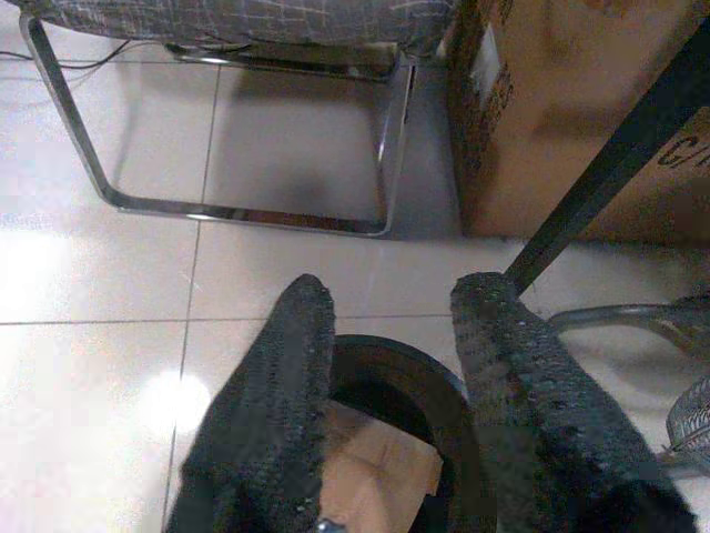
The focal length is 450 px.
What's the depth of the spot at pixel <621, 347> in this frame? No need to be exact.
The distance from the camera to the spot at pixel <621, 347> is 74 cm.

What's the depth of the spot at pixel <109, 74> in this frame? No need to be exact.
The distance from the camera to the spot at pixel <109, 74> is 89 cm.

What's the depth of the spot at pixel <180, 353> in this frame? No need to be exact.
The distance from the camera to the spot at pixel <180, 353> is 68 cm.

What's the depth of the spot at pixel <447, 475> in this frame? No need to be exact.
The distance from the camera to the spot at pixel <447, 475> is 51 cm.

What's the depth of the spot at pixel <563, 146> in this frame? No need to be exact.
The distance from the camera to the spot at pixel <563, 146> is 56 cm.

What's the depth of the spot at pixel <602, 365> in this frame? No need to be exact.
The distance from the camera to the spot at pixel <602, 365> is 72 cm.

